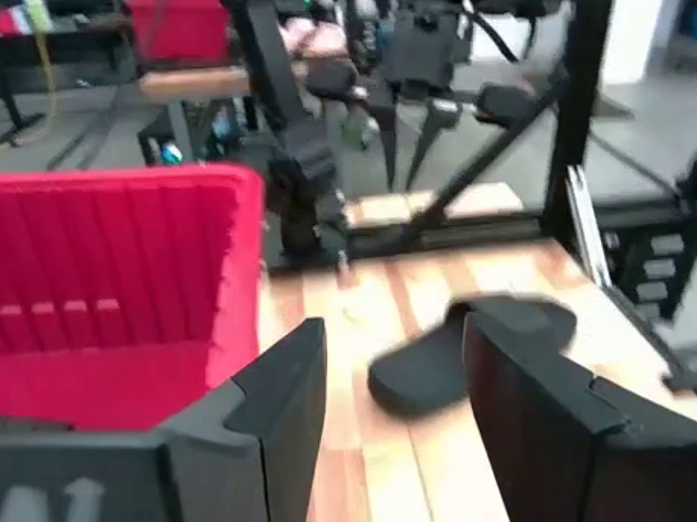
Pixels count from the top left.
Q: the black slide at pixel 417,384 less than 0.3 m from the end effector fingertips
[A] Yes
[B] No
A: B
